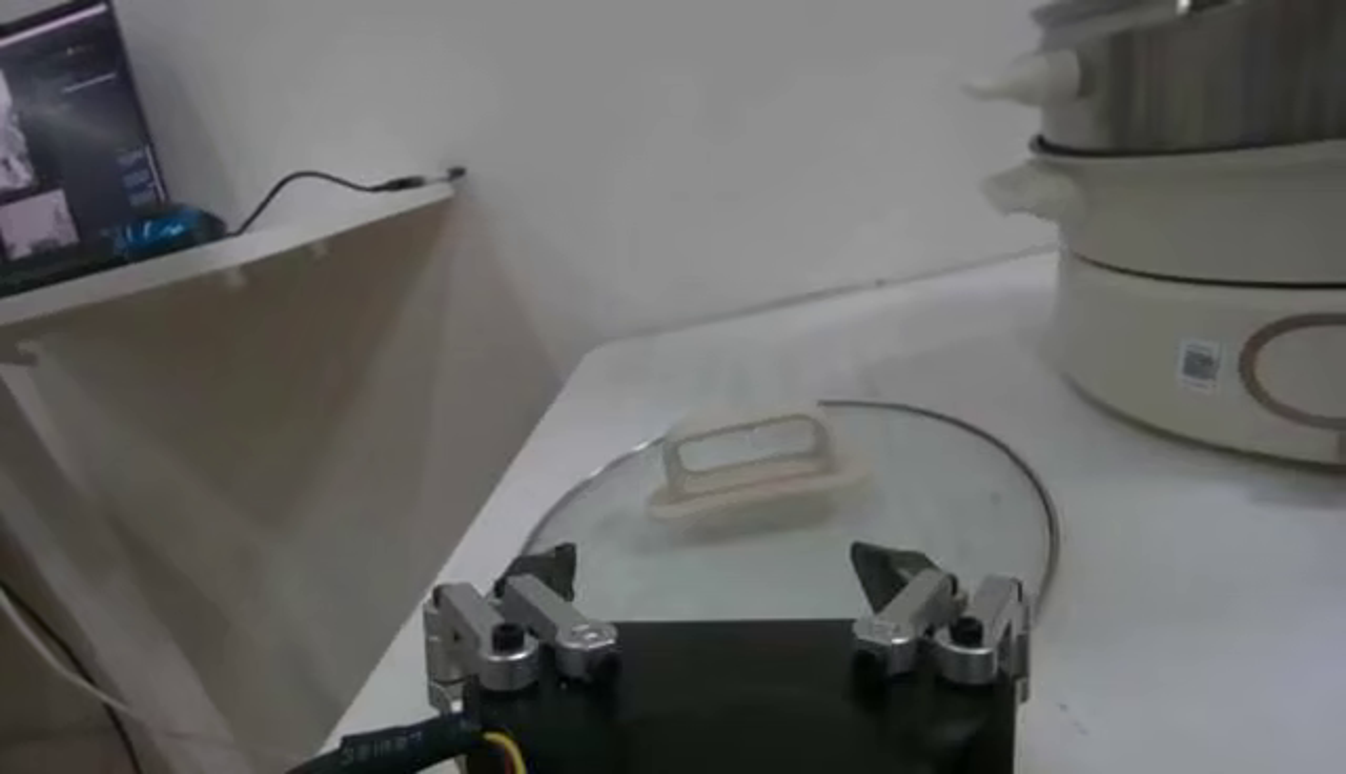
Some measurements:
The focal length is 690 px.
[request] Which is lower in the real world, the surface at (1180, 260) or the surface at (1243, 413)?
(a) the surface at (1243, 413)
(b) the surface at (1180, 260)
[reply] (a) the surface at (1243, 413)
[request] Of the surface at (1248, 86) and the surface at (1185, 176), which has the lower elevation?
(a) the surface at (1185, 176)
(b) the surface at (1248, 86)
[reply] (a) the surface at (1185, 176)
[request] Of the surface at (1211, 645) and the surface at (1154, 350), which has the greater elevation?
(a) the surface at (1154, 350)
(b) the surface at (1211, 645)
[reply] (a) the surface at (1154, 350)
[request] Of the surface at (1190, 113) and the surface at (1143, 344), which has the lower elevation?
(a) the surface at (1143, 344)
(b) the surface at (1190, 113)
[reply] (a) the surface at (1143, 344)
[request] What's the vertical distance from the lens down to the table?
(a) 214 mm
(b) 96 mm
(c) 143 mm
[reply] (a) 214 mm
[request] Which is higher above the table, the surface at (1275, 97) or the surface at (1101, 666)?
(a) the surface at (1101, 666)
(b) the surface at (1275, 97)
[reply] (b) the surface at (1275, 97)
